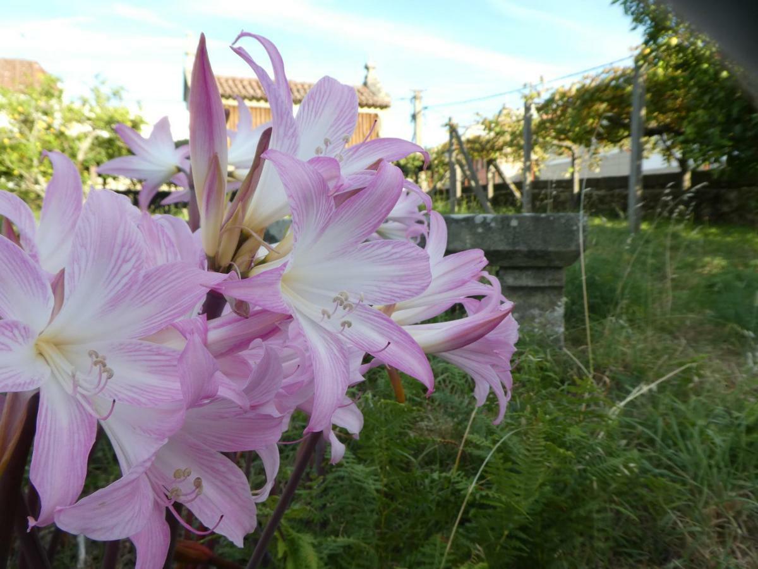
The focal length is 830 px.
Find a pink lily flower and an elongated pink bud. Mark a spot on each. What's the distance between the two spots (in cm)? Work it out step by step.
Pink lily flower: pixel (341, 280), depth ~ 31.4 cm
Elongated pink bud: pixel (208, 146), depth ~ 31.3 cm
Offset across the image ~ 7.1 cm
Depth offset = 31.4 - 31.3 = 0.1 cm
Distance = sqrt(offset across the image**2 + depth offset**2) = sqrt(7.1**2 + 0.1**2) = 7.1 cm
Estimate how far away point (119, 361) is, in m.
0.31
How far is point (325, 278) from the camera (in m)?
0.31
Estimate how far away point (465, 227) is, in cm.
46.9
